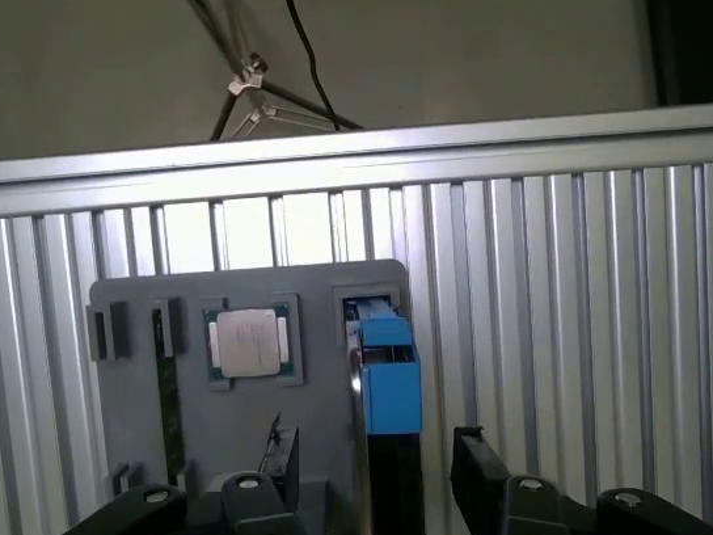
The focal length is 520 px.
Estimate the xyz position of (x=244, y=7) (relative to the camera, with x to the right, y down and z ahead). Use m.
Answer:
(-0.241, -0.558, 1.120)

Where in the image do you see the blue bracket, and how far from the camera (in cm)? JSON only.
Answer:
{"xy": [387, 384], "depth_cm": 18.6}

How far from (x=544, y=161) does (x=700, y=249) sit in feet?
0.40

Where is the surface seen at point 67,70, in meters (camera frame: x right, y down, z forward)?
(-0.631, -0.431, 1.115)

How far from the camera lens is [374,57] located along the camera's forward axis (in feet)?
3.72

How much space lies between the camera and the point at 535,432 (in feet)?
1.14

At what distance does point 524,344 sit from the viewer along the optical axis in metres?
0.35

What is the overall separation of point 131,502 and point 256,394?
238 mm

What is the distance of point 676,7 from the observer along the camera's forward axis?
110.0 cm

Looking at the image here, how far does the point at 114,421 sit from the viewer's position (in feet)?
1.07

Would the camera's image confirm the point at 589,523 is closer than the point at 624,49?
Yes

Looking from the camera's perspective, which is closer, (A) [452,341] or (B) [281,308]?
(B) [281,308]

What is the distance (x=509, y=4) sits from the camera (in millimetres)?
1149

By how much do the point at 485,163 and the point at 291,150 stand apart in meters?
0.13

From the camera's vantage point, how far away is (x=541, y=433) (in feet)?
1.14

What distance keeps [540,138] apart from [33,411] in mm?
381

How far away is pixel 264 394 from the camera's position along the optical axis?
0.33m

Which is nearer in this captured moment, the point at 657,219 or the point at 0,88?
the point at 657,219
